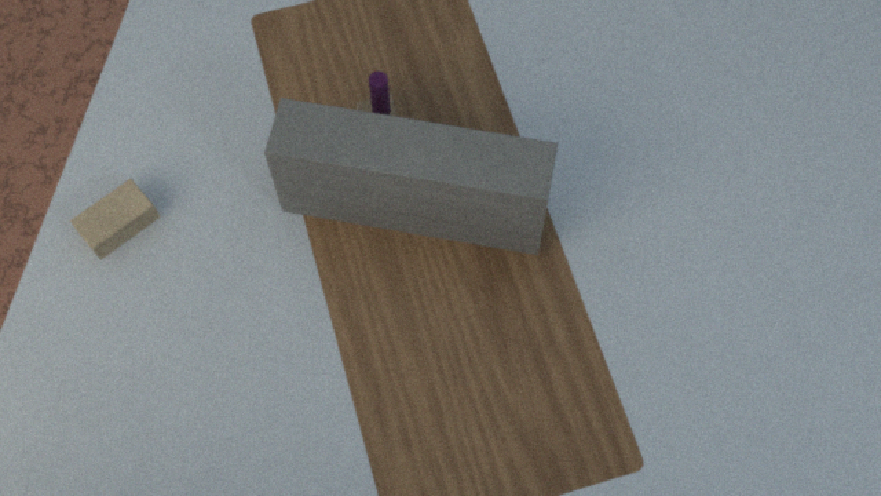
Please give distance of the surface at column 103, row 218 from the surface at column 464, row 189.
0.354 m
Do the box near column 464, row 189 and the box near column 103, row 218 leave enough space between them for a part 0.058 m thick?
Yes
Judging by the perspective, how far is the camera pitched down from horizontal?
65°
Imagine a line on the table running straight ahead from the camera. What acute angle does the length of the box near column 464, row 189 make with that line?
79°
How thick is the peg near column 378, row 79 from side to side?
0.019 m
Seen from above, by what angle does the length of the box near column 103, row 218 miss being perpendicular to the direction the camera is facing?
41°
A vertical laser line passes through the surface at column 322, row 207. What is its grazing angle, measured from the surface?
0°
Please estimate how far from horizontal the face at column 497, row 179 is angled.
0°
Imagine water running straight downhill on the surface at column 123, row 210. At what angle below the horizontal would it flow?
0°
